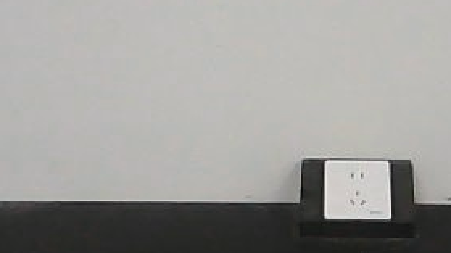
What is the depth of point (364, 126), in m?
1.04
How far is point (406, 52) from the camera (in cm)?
98.9
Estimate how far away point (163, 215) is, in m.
1.04
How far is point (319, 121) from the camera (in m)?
1.04
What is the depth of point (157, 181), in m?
1.07
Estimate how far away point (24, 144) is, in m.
1.06
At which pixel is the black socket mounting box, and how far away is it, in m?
(403, 224), 0.990 m
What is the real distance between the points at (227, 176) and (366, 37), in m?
0.27
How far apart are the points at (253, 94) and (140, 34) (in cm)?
15.9
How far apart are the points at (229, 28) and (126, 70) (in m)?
0.14
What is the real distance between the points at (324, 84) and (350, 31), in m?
0.08
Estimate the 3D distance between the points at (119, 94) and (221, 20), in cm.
16.9
